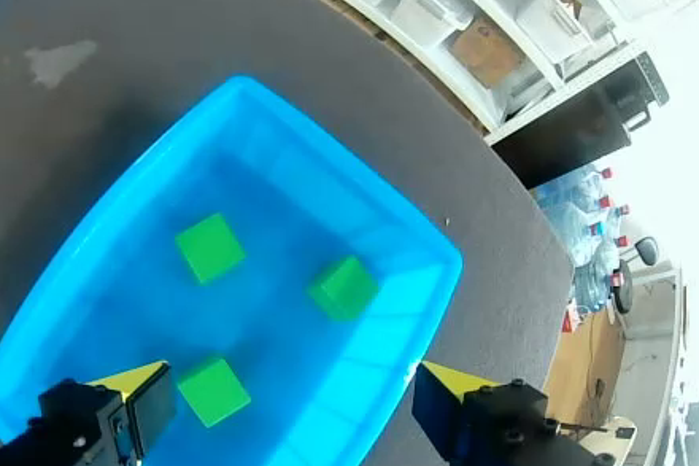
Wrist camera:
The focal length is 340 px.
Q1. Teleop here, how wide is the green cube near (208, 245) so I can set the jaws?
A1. It's about 2.9 cm across.

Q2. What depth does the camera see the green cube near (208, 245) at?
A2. I'd say 17.4 cm.

